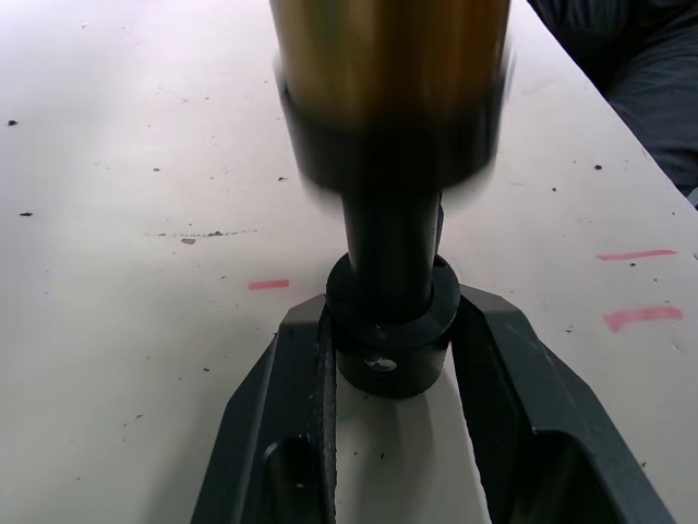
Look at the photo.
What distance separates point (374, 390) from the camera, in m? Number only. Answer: 0.098
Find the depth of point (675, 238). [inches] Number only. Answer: 5.2
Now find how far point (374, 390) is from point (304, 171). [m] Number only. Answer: 0.055
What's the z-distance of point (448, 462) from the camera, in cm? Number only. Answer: 9.2
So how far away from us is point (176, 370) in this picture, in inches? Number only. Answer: 4.2
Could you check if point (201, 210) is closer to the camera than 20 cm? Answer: Yes
